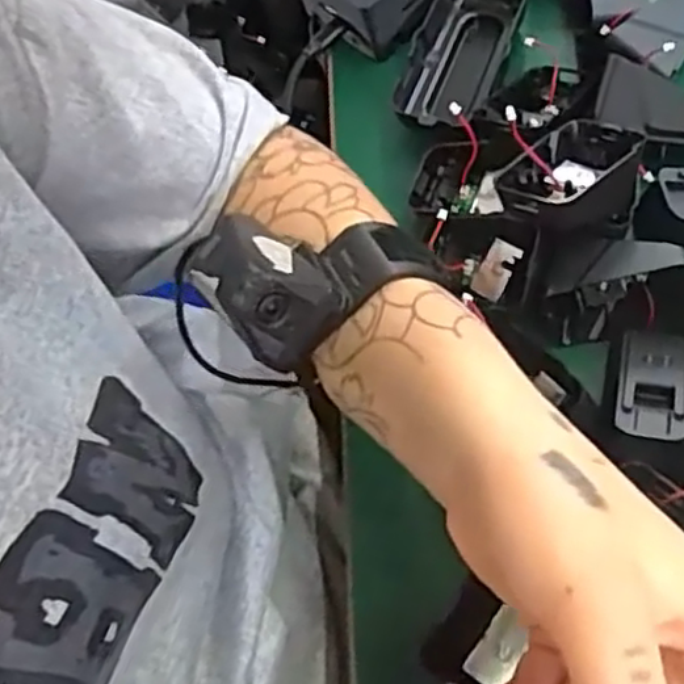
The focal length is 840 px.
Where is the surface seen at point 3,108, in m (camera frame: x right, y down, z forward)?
(-0.098, -0.071, 0.262)

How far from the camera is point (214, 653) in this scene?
14.92 inches

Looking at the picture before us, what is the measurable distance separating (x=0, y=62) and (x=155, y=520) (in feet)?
0.488

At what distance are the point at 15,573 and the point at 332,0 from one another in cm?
35.2

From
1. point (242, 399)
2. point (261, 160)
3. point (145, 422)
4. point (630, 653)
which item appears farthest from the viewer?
point (242, 399)

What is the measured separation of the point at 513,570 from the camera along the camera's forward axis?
0.706ft

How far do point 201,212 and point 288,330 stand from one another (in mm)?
102

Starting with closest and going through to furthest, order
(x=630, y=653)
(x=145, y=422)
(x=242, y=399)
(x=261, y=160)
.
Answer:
(x=630, y=653), (x=145, y=422), (x=261, y=160), (x=242, y=399)

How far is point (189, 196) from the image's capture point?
0.344m

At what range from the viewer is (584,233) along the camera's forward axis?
364mm

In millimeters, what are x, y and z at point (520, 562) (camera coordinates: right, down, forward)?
(45, 54, 212)

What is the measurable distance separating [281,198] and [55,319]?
0.362ft

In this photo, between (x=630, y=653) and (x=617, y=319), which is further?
(x=617, y=319)

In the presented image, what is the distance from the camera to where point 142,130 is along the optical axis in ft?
1.006

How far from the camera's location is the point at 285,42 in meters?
0.588

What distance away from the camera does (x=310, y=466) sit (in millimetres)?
454

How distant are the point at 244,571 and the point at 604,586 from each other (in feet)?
0.727

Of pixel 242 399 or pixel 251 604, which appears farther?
pixel 242 399

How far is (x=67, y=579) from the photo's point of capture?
258 millimetres

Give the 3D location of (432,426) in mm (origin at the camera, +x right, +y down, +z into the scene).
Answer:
(29, 25, 259)

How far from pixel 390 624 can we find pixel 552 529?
176 mm

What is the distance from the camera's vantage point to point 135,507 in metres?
0.283

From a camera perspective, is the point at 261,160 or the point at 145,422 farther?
the point at 261,160
